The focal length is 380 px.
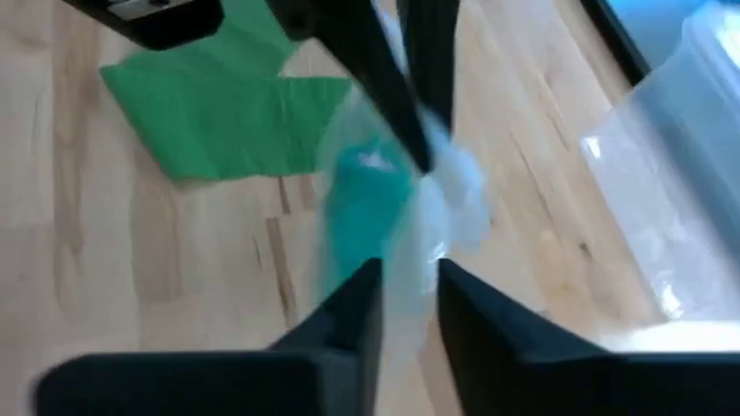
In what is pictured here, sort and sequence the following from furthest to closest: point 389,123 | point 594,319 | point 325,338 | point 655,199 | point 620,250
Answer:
point 655,199
point 620,250
point 594,319
point 389,123
point 325,338

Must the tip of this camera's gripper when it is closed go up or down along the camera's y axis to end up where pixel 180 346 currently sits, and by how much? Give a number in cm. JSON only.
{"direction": "down", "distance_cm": 7.0}

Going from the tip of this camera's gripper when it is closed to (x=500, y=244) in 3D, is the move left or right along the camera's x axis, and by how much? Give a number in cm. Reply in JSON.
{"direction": "right", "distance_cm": 10.1}

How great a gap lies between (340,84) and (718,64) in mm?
303

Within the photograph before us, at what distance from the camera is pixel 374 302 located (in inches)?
3.07

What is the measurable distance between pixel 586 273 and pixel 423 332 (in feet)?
0.59

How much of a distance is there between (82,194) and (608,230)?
460 mm

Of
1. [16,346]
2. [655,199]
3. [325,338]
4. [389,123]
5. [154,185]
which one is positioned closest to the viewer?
[325,338]

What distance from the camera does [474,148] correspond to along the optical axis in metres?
0.38

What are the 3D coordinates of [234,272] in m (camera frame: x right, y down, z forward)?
(-0.101, 0.045, 0.266)

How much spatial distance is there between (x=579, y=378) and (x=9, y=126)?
0.37 metres

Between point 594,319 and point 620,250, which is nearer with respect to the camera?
point 594,319

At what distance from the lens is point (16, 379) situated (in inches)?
8.31

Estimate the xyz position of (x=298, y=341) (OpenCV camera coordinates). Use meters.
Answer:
(-0.013, 0.022, 0.062)

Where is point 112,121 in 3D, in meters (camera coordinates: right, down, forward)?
(-0.202, -0.067, 0.284)

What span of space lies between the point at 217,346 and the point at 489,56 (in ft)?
1.33

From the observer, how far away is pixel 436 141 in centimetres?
11.8

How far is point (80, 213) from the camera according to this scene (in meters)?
0.25

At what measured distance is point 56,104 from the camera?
0.28 m

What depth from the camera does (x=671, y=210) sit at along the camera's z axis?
0.42m

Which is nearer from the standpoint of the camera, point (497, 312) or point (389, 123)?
point (497, 312)

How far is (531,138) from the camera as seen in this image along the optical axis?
1.324ft

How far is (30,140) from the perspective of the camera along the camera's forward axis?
0.861 feet

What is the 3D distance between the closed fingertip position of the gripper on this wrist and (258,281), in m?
0.19

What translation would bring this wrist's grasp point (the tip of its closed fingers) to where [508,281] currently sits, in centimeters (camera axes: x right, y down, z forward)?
(10.4, 4.4, 21.7)

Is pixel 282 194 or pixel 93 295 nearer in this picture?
pixel 93 295

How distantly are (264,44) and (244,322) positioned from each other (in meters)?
0.25
